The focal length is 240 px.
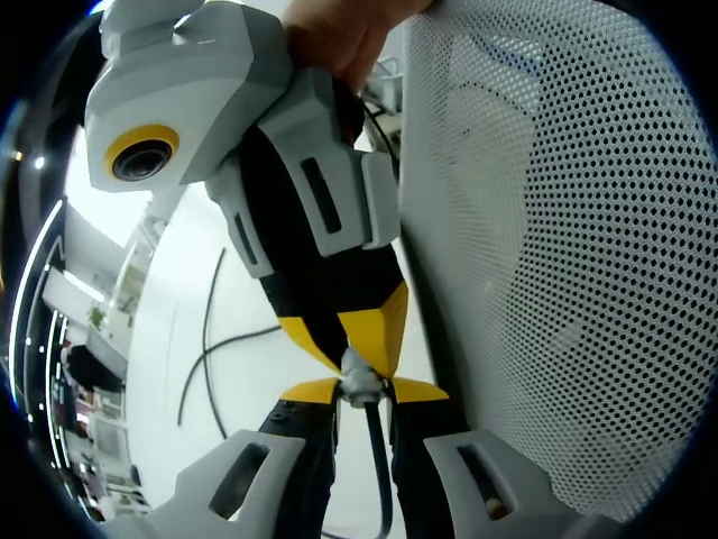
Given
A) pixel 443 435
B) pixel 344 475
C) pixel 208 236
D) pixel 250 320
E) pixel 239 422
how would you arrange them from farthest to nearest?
pixel 208 236
pixel 250 320
pixel 239 422
pixel 344 475
pixel 443 435

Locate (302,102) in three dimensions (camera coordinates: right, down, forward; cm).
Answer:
(-1.9, -5.4, 6.0)

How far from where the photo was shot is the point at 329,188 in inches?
2.91

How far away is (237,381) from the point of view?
0.273 meters

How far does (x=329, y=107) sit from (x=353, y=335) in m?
0.088

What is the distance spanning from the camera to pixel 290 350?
0.850 ft

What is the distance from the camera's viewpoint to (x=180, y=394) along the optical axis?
1.051 ft

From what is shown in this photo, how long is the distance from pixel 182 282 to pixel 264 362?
1.434 ft

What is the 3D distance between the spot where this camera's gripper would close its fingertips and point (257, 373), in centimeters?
21.5

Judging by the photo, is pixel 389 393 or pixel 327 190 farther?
pixel 389 393

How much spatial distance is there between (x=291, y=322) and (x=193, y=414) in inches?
15.09

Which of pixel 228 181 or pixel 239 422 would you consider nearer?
pixel 228 181

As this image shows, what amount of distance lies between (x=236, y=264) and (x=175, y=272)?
38.2 cm

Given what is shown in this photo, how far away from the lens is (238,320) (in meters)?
0.324

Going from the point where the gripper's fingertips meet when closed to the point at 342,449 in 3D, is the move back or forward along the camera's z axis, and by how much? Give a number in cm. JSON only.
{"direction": "forward", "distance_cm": 6.5}

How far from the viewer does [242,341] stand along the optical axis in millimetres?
300

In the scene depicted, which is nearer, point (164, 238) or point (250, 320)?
point (250, 320)

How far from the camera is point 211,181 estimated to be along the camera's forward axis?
9.4 cm

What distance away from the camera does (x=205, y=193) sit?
2.561ft

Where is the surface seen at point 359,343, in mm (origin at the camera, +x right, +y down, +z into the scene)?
(-1, 31, 101)

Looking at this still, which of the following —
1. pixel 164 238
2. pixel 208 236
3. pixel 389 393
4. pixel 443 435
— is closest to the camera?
pixel 443 435

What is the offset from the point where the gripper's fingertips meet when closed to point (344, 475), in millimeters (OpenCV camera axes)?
(-20, 136, 50)

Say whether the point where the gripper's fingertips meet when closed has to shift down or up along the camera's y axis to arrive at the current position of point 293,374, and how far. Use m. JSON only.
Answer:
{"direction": "down", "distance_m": 0.057}

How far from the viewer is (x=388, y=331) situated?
0.096 meters

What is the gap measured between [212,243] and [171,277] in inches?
10.43

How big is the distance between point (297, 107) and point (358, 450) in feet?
0.809

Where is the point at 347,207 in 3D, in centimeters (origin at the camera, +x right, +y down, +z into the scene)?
(-0.5, -2.1, 7.4)
